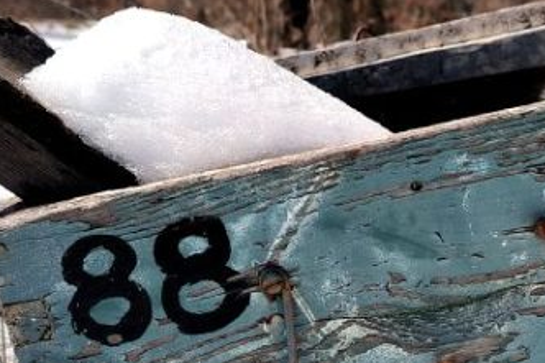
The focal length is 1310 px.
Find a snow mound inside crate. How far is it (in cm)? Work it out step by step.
Location: (186, 99)
Edges: (25, 76), (384, 133)
Size in the image = √((384 - 25)² + (133 - 76)²) = 363 px
Physical size ≈ 20.2 cm
Depth = focal length · physical size / size in the image = 1310 · 20.2 / 363 = 72.9 cm
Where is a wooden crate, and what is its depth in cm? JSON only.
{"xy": [485, 339], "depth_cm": 68.4}
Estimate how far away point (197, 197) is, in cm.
67.2
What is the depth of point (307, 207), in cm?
67.0
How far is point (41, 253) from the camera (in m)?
0.677
